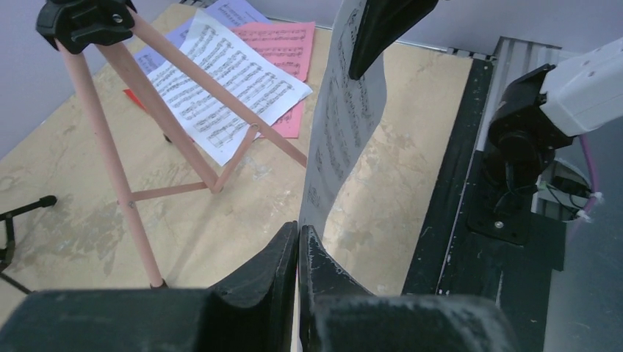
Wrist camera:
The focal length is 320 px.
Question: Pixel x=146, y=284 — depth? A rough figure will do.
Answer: 41 centimeters

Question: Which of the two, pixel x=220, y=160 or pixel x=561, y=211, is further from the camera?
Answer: pixel x=220, y=160

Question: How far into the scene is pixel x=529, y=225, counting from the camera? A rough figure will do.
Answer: 39 centimeters

